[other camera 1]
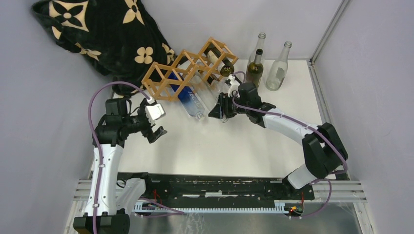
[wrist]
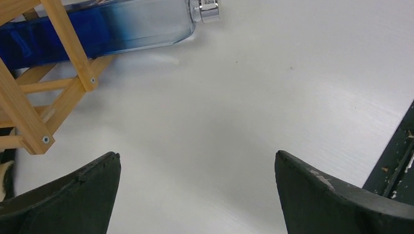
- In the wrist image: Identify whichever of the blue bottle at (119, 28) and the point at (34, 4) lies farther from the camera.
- The blue bottle at (119, 28).
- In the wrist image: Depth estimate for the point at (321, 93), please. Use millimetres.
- Roughly 343 millimeters.
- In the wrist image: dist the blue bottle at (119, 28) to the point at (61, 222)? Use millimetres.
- Roughly 282 millimeters.
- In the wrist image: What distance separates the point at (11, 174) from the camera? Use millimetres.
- Roughly 421 millimeters.
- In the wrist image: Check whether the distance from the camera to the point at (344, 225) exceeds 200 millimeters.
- No.
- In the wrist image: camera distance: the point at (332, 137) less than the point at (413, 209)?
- No.
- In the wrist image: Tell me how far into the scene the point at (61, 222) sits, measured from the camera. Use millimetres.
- Roughly 83 millimeters.
